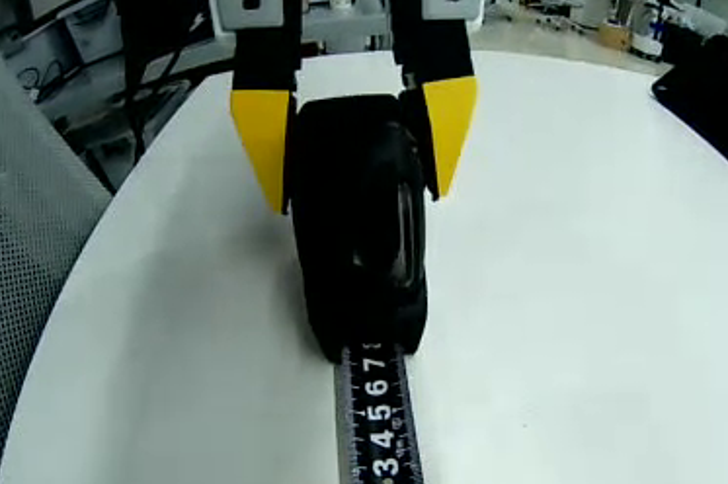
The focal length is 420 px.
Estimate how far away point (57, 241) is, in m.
0.22
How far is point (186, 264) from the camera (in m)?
0.21
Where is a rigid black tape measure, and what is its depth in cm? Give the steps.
Location: (373, 395)
Endpoints: (346, 459), (416, 450)
Span in the image = sqrt((416 - 346)^2 + (459 - 450)^2) = 71 px
True span: about 2.3 cm
Depth = focal length * true span / span in the image = 420 * 2.3 / 71 = 13.6 cm
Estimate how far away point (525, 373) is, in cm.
16.0
